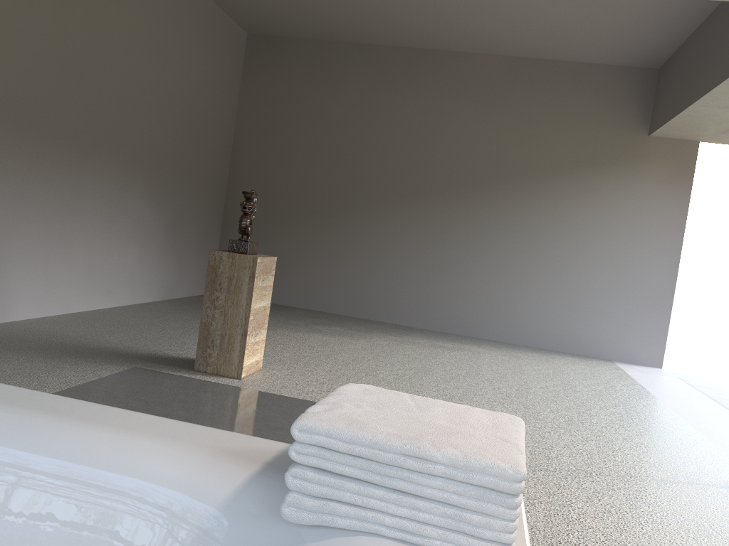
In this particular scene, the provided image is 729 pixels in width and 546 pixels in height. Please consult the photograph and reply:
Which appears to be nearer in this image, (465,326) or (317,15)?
(317,15)

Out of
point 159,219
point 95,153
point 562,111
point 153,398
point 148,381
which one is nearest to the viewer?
point 153,398

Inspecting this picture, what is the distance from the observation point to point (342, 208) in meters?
7.01

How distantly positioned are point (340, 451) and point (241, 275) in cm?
278

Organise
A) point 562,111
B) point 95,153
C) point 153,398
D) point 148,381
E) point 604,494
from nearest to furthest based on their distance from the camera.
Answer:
point 604,494
point 153,398
point 148,381
point 95,153
point 562,111

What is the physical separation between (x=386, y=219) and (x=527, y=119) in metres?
1.82

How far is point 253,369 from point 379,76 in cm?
426

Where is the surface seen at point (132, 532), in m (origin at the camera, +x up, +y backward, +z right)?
(-0.40, -0.96, -0.35)

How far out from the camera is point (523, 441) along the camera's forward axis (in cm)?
93

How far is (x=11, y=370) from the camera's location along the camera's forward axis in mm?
3094

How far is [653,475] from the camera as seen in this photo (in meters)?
2.89

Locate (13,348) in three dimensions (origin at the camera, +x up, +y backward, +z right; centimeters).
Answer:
(-46, -351, -195)

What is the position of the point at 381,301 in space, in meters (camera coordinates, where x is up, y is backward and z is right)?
(-0.39, -6.94, 0.19)

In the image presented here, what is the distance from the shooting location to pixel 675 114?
5500 millimetres

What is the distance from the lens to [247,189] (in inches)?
284

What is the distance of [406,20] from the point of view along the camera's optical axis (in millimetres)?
6045

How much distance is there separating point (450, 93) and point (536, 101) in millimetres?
895

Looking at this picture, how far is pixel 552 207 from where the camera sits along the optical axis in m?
6.59

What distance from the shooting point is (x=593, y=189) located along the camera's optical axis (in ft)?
21.4

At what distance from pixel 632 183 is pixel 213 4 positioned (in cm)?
459

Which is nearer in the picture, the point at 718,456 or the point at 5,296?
the point at 718,456

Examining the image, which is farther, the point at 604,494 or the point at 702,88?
the point at 702,88

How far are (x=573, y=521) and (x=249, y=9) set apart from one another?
5.74 meters
